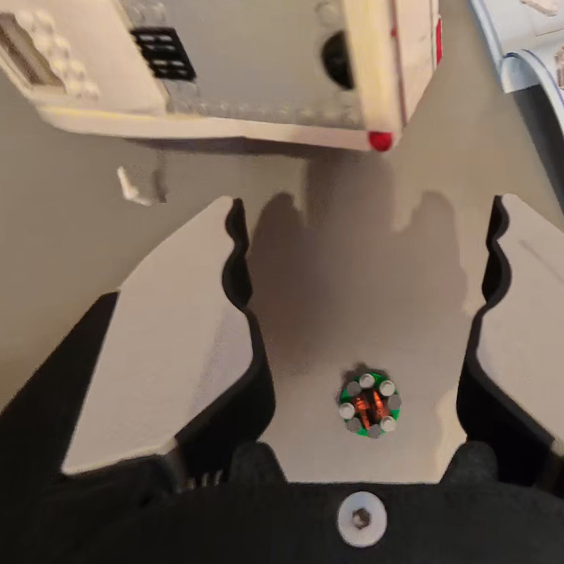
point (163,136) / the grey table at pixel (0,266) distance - 15.7 centimetres
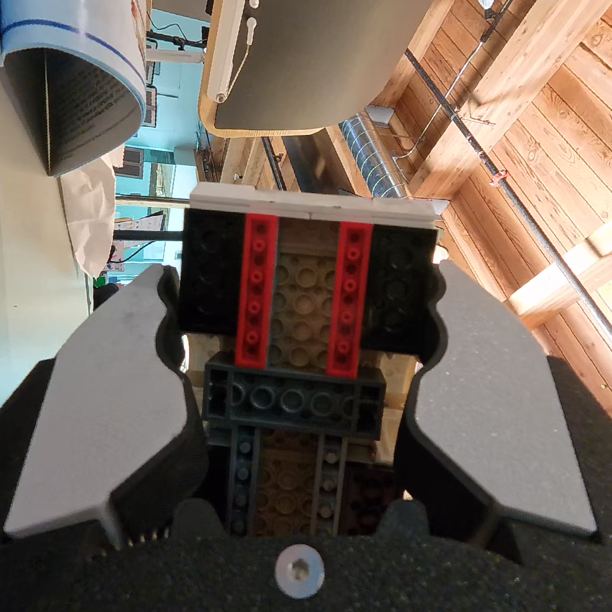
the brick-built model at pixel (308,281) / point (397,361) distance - 3.5 centimetres
